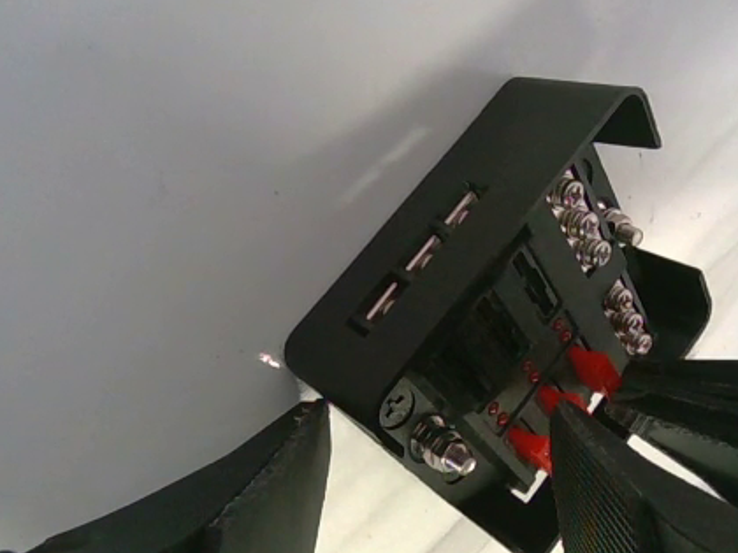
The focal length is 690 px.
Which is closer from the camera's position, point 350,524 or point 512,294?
point 512,294

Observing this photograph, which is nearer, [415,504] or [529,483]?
[529,483]

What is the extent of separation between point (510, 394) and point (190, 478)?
0.074 metres

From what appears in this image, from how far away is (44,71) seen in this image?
0.353ft

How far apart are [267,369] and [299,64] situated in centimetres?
6.0

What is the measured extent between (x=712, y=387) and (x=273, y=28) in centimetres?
11.0

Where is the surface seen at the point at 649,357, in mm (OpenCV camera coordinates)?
(77, 22, 180)

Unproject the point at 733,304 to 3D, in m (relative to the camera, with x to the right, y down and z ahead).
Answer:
(0.148, 0.011, 0.265)

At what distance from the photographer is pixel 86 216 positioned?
0.382 ft

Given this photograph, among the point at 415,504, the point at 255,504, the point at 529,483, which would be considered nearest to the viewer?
the point at 255,504

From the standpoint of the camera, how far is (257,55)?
0.125 meters

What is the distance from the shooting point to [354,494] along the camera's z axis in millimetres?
169

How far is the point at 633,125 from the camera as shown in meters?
0.142

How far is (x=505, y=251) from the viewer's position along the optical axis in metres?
0.132

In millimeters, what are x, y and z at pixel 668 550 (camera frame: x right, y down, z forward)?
(33, 30, 70)

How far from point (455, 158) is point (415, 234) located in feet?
0.071

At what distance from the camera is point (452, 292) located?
0.405 feet

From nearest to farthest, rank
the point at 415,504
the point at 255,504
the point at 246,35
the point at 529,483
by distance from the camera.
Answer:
the point at 255,504
the point at 246,35
the point at 529,483
the point at 415,504

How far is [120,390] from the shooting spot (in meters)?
0.128

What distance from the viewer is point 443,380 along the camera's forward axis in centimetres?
13.4

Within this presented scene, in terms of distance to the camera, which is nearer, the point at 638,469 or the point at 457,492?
the point at 638,469

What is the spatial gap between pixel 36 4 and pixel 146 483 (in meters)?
0.085

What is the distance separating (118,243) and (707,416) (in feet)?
0.385
